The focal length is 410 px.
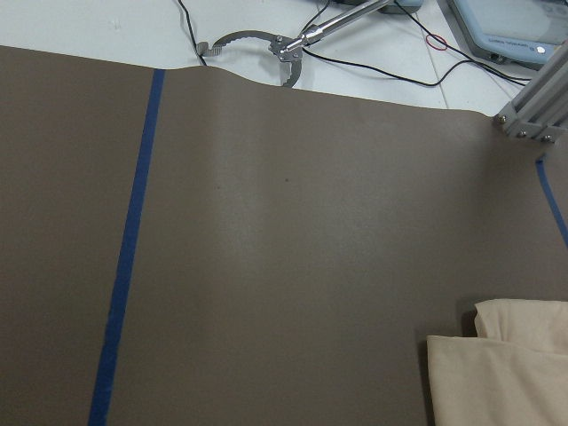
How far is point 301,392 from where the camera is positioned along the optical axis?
0.890 feet

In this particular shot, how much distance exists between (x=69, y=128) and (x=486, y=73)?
25.99 inches

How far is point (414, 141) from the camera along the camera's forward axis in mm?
419

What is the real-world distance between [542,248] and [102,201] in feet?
1.272

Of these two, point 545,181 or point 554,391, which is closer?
point 554,391

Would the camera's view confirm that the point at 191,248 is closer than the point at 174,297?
No

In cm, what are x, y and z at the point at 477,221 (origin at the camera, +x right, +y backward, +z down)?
(17.9, -38.4, 0.6)

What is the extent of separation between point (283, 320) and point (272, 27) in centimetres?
49.8

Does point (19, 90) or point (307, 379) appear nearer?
point (307, 379)

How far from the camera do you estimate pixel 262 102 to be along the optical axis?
399 mm

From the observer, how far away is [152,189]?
32.4 cm

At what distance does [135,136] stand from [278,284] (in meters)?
0.173

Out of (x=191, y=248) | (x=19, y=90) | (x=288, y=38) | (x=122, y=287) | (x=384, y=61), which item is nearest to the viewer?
(x=122, y=287)

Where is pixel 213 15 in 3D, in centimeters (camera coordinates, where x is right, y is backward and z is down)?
(-10.6, -61.8, -30.0)

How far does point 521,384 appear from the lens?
30.8 cm

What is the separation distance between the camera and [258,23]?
0.632 metres

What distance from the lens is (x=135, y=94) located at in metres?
0.369

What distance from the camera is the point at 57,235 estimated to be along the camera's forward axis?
289mm

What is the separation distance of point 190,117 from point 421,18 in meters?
0.571

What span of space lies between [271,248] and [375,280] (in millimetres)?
87

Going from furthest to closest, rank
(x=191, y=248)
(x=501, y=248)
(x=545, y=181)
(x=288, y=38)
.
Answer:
1. (x=288, y=38)
2. (x=545, y=181)
3. (x=501, y=248)
4. (x=191, y=248)

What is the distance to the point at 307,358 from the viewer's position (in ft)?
0.932

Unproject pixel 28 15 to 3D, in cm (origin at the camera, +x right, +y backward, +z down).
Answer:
(-33.5, -53.8, -26.2)
